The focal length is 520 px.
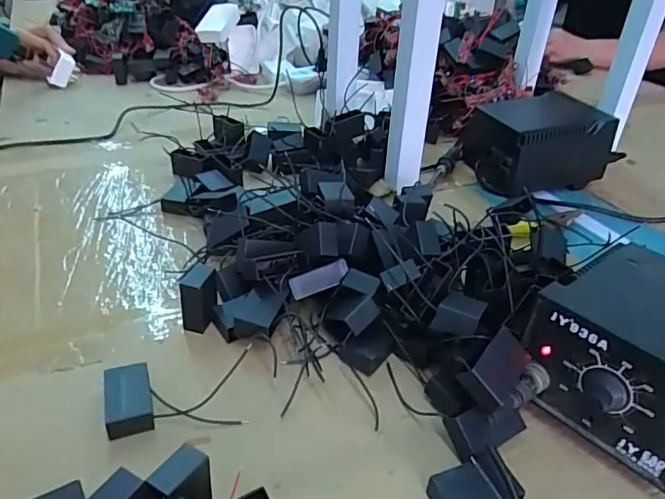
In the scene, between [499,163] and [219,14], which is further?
[219,14]

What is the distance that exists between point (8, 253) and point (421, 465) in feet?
1.411

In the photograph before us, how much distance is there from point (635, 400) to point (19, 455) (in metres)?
0.376

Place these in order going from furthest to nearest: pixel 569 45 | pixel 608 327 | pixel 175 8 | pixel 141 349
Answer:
1. pixel 569 45
2. pixel 175 8
3. pixel 141 349
4. pixel 608 327

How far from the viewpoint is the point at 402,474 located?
324 mm

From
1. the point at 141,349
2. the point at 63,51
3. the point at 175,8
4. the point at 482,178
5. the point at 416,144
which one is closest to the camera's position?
the point at 141,349

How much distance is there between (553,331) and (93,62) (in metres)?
0.952

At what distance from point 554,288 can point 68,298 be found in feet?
1.287

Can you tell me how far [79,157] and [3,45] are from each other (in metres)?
0.331

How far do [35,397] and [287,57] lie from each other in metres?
0.836

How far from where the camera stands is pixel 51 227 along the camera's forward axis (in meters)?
0.534

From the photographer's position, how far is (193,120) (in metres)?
0.766

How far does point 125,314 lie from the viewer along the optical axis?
17.02 inches

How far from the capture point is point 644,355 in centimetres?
29.6

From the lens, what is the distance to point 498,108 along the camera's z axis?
2.214 ft

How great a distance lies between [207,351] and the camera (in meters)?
0.403

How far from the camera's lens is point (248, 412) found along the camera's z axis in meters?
0.351

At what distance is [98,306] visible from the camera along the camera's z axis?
0.443 metres

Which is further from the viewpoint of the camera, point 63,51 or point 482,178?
point 63,51

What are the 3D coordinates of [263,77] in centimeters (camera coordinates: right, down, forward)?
(-13.8, -34.1, 102.7)

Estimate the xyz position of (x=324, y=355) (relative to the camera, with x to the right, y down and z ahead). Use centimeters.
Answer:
(-0.6, 8.2, 40.2)

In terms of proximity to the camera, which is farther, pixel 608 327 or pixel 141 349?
pixel 141 349

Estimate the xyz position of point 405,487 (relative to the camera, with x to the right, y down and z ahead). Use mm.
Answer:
(45, 146, 318)
